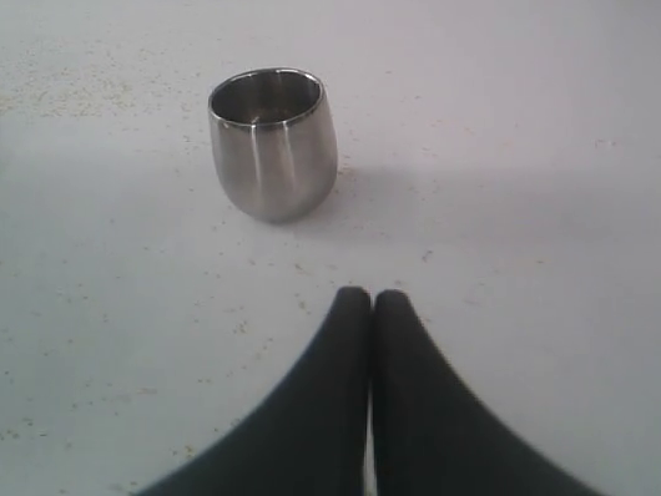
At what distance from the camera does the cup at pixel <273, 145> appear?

0.353 meters

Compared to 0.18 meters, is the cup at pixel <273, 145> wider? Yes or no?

no

